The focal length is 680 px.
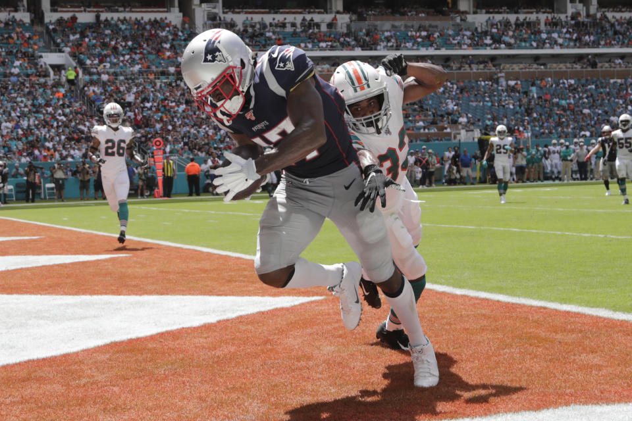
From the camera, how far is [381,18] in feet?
159

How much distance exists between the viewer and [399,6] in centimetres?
5147

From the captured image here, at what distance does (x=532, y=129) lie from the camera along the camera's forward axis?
3869 centimetres

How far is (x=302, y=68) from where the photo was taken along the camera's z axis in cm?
323

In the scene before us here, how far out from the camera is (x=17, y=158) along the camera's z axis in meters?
28.0

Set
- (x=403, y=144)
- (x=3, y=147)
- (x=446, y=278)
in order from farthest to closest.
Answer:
(x=3, y=147), (x=446, y=278), (x=403, y=144)

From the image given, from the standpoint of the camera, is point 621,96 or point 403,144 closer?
point 403,144

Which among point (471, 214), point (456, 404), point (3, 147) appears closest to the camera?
point (456, 404)

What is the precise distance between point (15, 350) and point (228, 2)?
46678 millimetres

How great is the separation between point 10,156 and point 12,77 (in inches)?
270

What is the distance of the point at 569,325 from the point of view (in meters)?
4.22

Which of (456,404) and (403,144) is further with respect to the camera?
(403,144)

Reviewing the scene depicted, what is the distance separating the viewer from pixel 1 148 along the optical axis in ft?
92.5

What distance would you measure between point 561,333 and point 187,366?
219 cm

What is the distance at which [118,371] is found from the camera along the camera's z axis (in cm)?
360

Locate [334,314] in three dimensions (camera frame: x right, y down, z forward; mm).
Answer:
(132, 733, 4781)

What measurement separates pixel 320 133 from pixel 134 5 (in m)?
46.3

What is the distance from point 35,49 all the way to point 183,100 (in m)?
9.01

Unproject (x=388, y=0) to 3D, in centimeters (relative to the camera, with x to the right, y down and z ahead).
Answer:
(546, -1594, 5156)

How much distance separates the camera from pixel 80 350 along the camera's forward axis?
407 cm

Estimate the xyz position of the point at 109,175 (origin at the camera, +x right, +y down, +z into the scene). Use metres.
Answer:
(-3.22, -0.55, 10.62)

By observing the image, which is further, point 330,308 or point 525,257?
point 525,257

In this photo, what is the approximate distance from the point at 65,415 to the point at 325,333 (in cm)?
175
